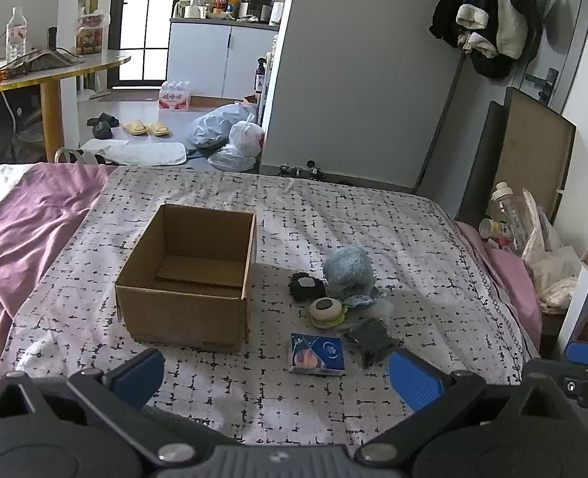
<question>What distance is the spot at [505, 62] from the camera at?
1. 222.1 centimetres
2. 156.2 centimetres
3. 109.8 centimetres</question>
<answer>3</answer>
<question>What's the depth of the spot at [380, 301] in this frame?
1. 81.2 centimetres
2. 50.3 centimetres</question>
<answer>2</answer>
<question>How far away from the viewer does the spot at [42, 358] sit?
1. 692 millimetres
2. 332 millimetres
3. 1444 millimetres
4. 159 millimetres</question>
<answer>2</answer>
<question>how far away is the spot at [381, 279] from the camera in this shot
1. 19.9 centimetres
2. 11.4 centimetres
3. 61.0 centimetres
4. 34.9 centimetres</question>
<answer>3</answer>
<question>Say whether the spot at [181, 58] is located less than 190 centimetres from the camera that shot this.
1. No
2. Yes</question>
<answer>1</answer>
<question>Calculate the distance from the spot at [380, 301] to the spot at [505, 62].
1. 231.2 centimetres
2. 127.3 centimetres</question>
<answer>2</answer>
